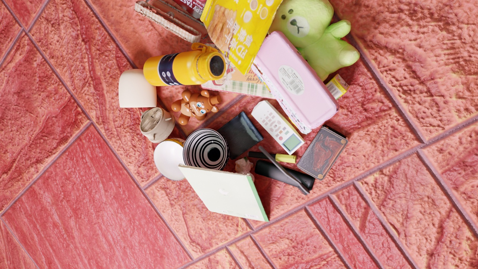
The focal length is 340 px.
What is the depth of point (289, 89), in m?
0.649
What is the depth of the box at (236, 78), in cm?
80.4
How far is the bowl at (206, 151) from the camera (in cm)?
86.7
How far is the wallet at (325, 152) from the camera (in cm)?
80.6
